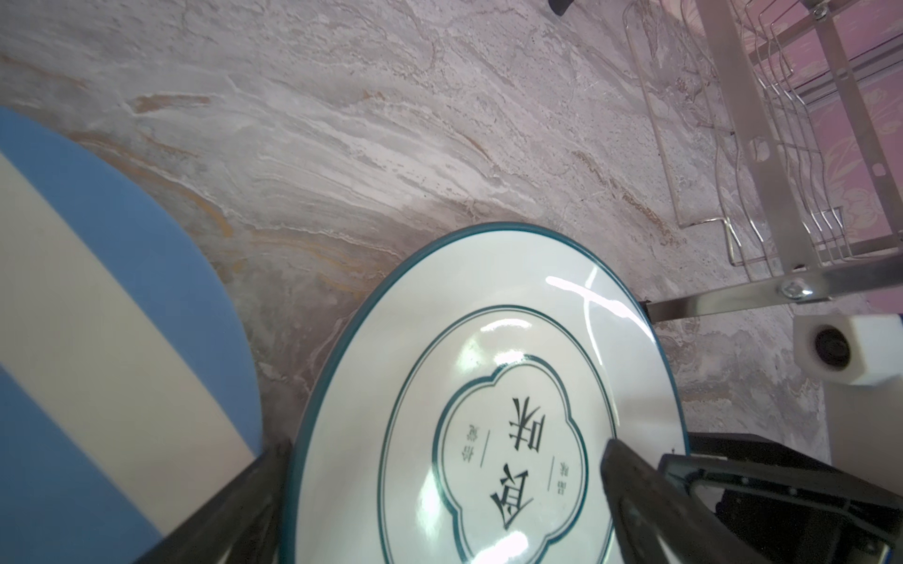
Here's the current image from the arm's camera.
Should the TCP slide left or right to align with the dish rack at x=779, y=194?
right
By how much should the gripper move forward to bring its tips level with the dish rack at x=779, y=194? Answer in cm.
9.1
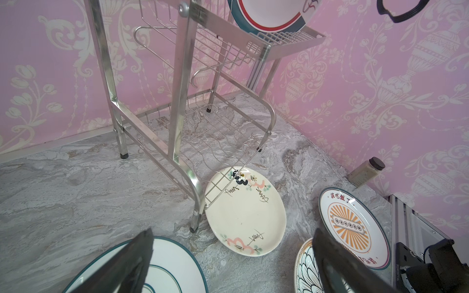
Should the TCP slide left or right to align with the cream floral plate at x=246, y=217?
right
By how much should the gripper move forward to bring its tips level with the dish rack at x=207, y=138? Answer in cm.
40.8
